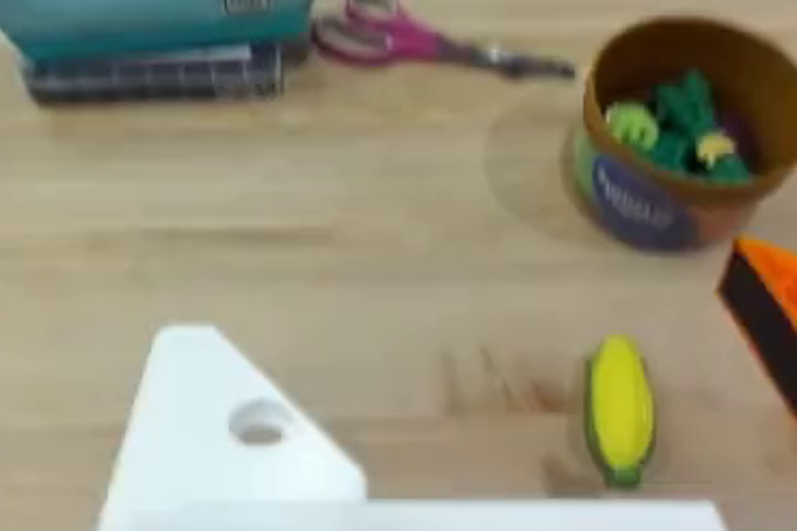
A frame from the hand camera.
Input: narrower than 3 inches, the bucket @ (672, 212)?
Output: no
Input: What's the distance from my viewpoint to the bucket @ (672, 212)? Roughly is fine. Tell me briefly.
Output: The bucket @ (672, 212) lies at roughly 20 inches from the camera.
